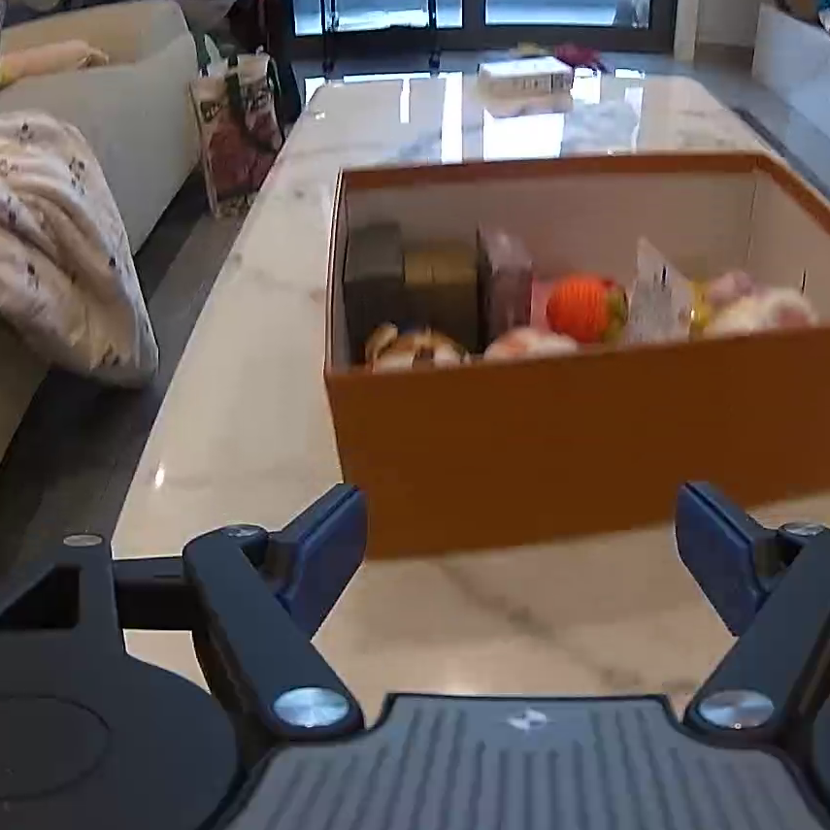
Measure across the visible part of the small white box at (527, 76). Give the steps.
Real size ≈ 13.0 cm
Opposite edges: (480, 80), (574, 73)
Apparent size = √((574 - 480)² + (80 - 73)²) = 94 px
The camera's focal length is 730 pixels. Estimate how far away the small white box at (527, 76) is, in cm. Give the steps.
Depth = focal length × real size / apparent size = 730 × 13.0 / 94 = 101.0 cm
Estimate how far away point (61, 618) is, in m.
0.07
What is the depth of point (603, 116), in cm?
88.9
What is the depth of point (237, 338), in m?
0.49
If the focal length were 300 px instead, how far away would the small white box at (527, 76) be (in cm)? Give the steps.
Depth = focal length × real size / apparent size = 300 × 13.0 / 94 = 41.5 cm
